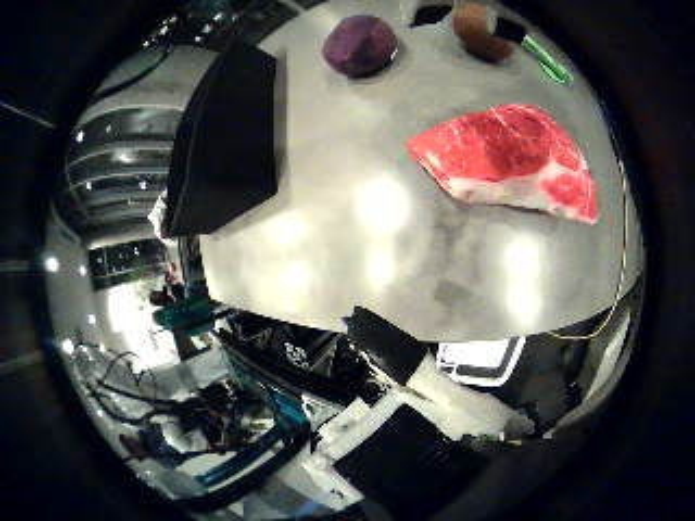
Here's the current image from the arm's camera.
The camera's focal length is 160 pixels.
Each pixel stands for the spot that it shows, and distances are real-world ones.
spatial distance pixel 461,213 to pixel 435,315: 11cm
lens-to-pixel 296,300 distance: 25cm
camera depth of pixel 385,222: 17cm
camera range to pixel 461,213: 13cm
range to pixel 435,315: 15cm
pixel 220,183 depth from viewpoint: 16cm
